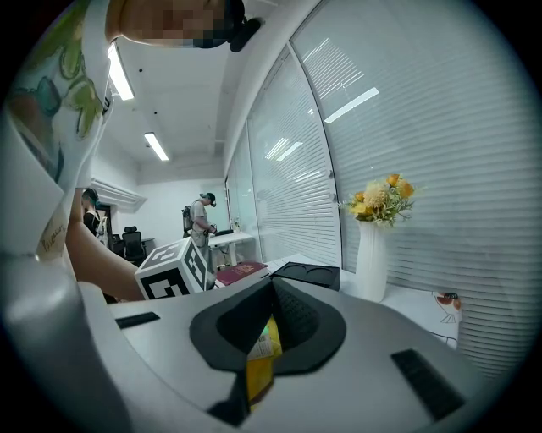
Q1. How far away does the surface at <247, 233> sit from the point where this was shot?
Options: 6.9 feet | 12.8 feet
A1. 6.9 feet

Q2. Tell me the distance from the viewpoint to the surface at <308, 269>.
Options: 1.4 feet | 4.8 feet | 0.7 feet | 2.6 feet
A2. 1.4 feet

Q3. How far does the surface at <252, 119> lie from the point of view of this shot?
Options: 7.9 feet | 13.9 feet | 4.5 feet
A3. 4.5 feet

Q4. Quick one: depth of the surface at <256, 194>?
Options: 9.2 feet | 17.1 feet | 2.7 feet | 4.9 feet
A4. 4.9 feet

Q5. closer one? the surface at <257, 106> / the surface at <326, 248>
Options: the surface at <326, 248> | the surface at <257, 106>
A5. the surface at <326, 248>

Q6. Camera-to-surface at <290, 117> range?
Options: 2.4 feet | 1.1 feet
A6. 2.4 feet

